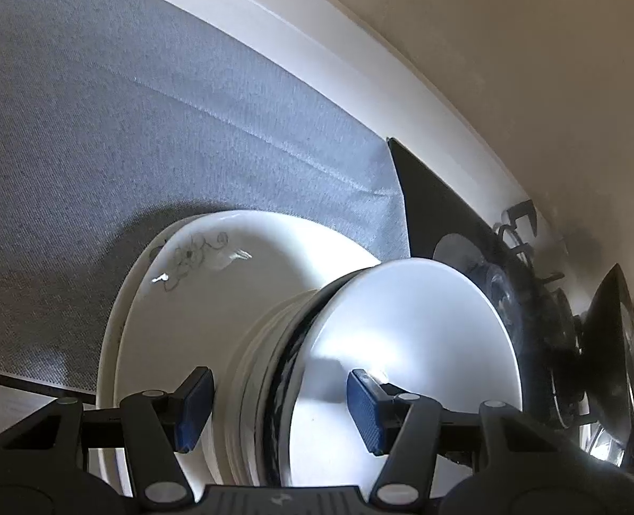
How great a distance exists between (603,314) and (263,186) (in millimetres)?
680

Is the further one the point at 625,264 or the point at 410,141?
the point at 625,264

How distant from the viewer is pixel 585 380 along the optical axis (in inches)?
23.51

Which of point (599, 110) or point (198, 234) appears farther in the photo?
point (599, 110)

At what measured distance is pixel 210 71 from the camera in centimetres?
25.6

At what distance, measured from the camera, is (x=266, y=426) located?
0.117 m

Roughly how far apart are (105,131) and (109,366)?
0.127 meters

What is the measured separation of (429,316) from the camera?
179 mm

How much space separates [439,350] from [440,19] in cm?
40.1

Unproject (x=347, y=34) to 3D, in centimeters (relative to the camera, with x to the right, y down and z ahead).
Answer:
(3.9, -26.0, 40.7)

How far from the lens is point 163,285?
18.0 centimetres

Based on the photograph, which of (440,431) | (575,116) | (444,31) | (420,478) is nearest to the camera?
(420,478)

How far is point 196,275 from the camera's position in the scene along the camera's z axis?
191 mm

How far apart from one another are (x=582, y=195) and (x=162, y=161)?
2.418ft

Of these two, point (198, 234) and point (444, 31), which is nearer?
point (198, 234)

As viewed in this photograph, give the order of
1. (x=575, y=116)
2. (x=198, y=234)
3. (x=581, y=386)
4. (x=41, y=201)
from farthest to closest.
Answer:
(x=581, y=386) > (x=575, y=116) > (x=198, y=234) > (x=41, y=201)

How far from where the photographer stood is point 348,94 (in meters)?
0.368

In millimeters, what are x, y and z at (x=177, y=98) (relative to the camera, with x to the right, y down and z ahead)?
(-88, -105, 230)

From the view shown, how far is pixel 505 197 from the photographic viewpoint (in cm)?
62.2

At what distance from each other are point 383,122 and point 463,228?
0.510 feet

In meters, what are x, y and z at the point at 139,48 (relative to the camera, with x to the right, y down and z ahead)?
(-0.116, -0.145, 0.221)

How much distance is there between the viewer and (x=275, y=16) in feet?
1.121

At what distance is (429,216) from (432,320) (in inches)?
9.15
